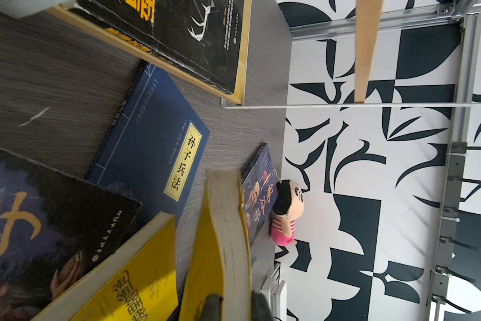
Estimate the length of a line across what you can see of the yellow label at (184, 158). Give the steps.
Real size ≈ 9.0 cm
Edges: (170, 197), (196, 128)
Size in pixels = √((196 - 170)² + (197 - 128)²) = 74 px
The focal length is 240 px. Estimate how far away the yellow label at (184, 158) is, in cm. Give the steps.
Distance = focal length × real size / size in pixels = 240 × 9.0 / 74 = 29.2 cm
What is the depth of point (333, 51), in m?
0.76
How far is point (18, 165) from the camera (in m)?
0.14
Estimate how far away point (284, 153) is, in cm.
83.7
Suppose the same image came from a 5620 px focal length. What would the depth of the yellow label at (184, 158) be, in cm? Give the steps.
Distance = focal length × real size / size in pixels = 5620 × 9.0 / 74 = 683.5 cm
